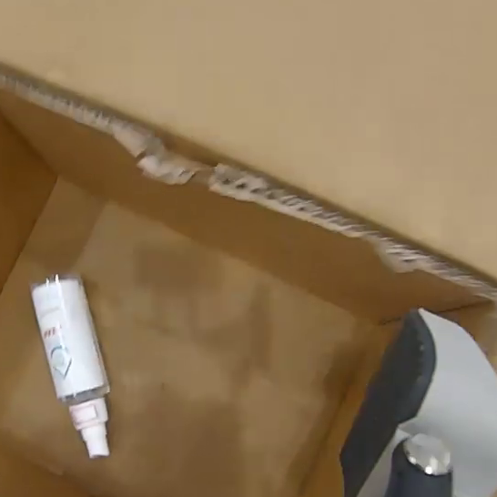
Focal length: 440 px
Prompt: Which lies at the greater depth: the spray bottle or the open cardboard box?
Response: the spray bottle

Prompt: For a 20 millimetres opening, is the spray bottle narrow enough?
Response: no

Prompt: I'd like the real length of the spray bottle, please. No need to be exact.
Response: around 137 millimetres

